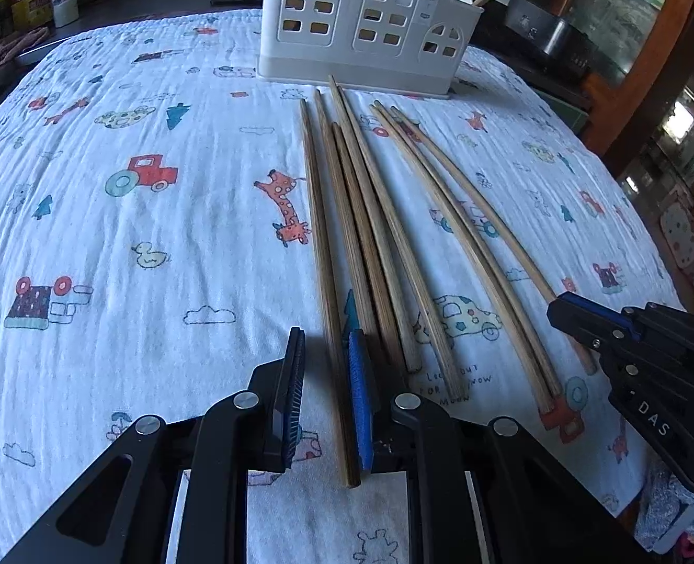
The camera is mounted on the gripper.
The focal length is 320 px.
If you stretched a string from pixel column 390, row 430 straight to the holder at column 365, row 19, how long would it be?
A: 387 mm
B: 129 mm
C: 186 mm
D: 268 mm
D

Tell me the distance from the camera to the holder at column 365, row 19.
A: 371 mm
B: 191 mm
B

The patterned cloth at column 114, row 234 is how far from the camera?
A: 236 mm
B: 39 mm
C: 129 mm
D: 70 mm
C

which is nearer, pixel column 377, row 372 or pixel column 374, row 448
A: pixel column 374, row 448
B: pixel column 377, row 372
A

